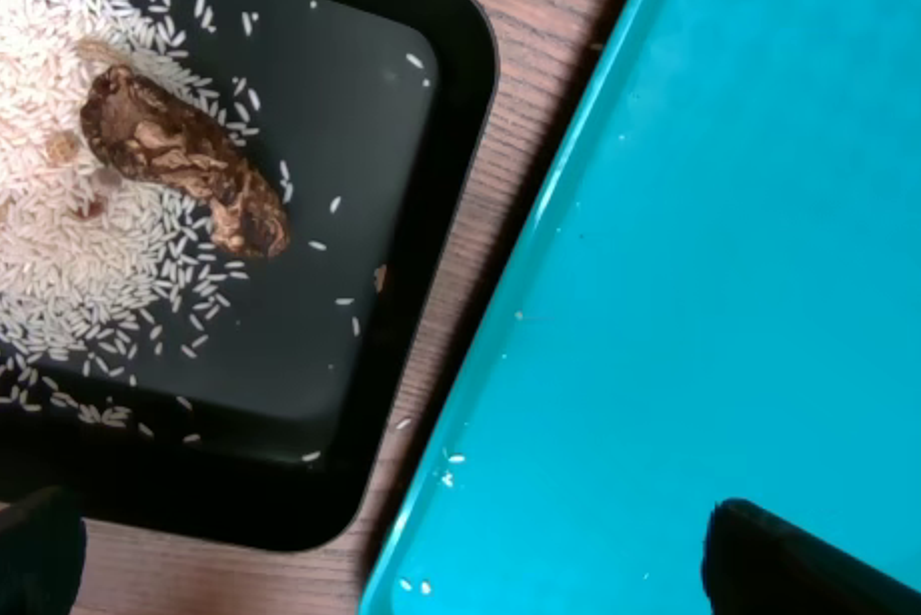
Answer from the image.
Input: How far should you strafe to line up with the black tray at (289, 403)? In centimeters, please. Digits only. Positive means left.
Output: 4.0
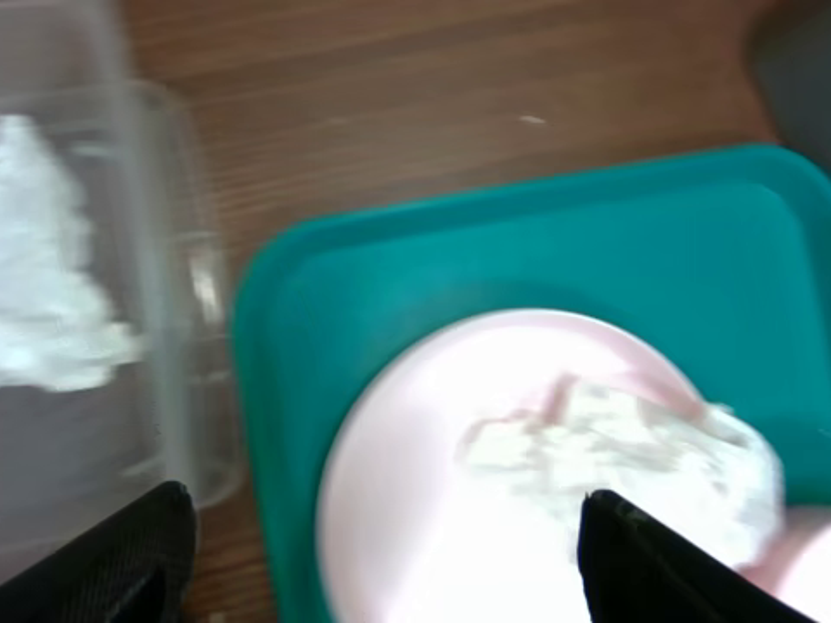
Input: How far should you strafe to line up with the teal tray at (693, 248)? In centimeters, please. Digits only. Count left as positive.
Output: -15.3
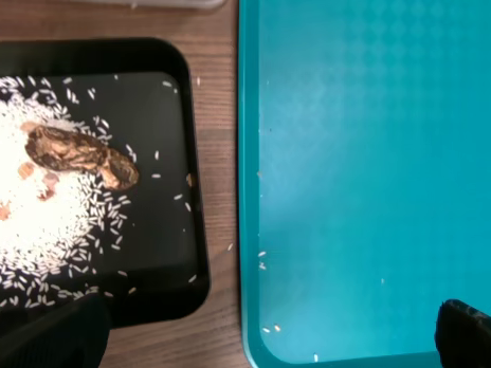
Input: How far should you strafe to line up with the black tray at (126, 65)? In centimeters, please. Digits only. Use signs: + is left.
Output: 10.6
